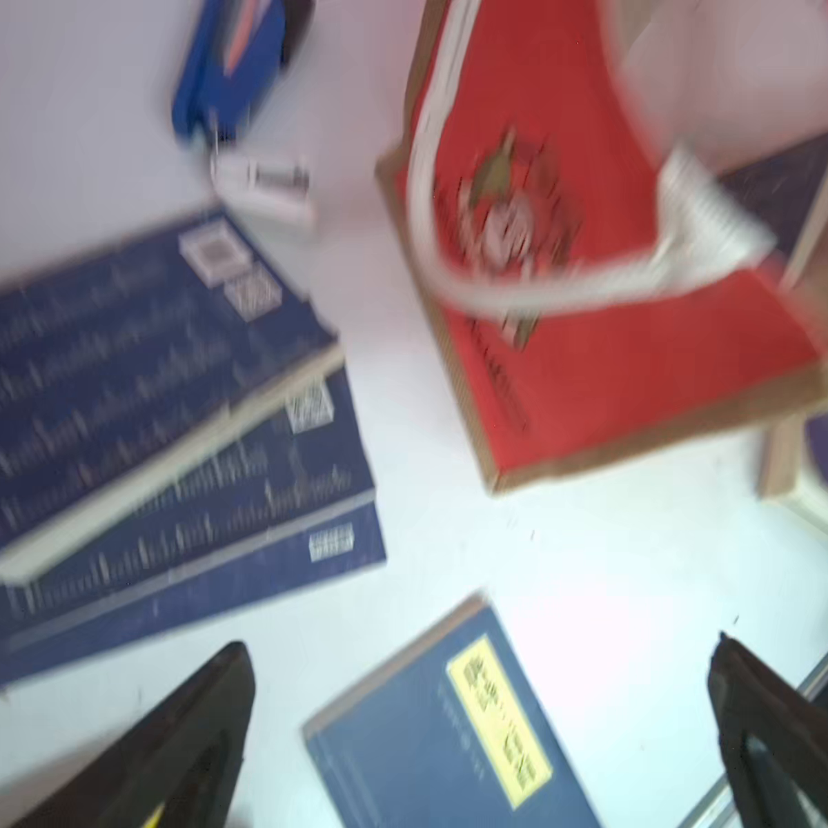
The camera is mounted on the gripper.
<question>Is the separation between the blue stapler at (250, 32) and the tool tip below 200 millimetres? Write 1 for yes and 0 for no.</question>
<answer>0</answer>
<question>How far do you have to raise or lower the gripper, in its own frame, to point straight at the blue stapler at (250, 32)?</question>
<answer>up 161 millimetres</answer>
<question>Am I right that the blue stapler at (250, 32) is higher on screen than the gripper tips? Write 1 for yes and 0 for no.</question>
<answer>1</answer>
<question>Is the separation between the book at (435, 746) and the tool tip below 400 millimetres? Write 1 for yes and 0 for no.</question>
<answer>1</answer>
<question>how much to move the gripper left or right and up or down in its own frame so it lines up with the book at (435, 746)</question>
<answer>left 26 millimetres; down 219 millimetres</answer>
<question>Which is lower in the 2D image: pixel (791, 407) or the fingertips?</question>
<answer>the fingertips</answer>
